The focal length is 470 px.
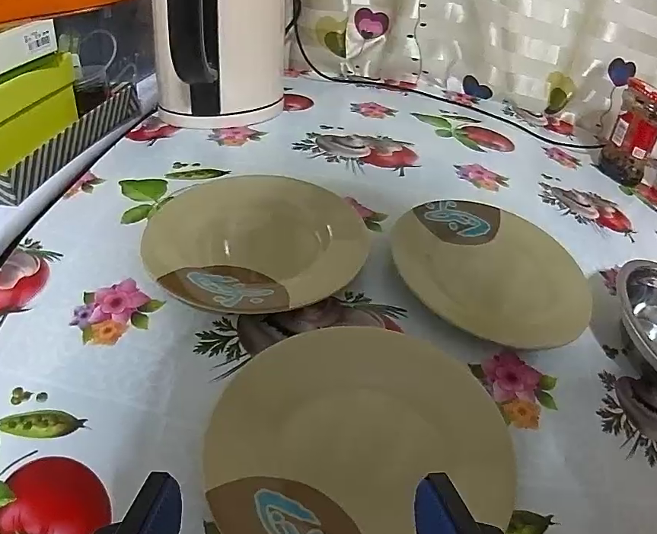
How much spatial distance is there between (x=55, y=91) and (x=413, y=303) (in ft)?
1.346

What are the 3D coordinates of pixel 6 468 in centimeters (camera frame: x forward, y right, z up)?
(18.2, -16.5, -9.5)

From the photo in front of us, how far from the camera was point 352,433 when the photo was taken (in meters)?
0.215

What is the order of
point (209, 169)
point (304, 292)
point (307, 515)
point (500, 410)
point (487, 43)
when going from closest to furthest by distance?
point (307, 515) < point (500, 410) < point (304, 292) < point (209, 169) < point (487, 43)

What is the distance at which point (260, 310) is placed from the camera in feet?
0.827

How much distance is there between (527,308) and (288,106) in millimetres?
370

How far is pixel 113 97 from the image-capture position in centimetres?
46.3

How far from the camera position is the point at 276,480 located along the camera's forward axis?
0.630ft

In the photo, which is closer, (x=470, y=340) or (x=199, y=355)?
(x=199, y=355)

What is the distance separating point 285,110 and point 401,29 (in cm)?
21.3

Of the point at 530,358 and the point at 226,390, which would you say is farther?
the point at 530,358

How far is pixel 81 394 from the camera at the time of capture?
8.71 inches

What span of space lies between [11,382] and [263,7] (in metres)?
0.401

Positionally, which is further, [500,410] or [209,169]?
[209,169]

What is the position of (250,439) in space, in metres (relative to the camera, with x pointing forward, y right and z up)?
(0.203, -0.036, -0.079)

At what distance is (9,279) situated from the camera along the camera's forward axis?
0.918ft

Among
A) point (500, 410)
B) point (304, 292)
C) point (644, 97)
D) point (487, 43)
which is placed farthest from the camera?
point (487, 43)

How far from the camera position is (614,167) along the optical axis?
0.513m

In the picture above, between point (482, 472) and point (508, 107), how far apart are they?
58.8cm

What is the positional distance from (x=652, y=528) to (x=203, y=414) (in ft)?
0.849

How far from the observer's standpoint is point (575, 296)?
11.76 inches

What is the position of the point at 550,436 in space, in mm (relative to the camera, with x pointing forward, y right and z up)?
(228, 126, -88)

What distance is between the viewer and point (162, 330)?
0.260 metres
